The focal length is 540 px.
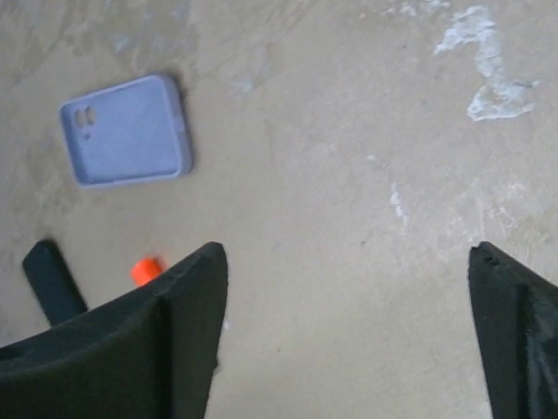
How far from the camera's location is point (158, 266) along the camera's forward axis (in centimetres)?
46.3

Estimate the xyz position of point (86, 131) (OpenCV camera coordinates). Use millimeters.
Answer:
(-162, -67, 485)

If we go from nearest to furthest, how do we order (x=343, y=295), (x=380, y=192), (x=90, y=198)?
(x=380, y=192), (x=343, y=295), (x=90, y=198)

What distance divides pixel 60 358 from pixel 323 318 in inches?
11.46

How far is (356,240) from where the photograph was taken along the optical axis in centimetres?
32.7

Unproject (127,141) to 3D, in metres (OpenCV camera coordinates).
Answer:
(-0.119, -0.055, 0.450)

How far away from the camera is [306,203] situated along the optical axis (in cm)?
34.6

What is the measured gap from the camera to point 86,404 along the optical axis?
74mm

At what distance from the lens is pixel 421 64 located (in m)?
0.27

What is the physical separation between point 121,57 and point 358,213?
238mm

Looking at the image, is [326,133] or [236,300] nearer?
[326,133]

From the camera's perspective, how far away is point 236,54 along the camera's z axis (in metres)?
0.36

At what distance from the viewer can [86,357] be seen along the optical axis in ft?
0.25

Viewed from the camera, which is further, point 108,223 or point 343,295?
point 108,223

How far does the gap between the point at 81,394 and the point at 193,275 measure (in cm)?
4.9

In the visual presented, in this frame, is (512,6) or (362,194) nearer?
(512,6)

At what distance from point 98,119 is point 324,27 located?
239mm

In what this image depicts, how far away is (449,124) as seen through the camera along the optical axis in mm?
271

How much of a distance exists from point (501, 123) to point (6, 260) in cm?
58.1

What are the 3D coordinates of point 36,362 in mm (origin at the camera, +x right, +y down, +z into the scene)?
(-31, 20, 75)

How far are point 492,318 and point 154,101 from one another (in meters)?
0.35

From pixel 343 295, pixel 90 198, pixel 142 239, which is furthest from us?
pixel 90 198

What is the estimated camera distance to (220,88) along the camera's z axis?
14.76 inches
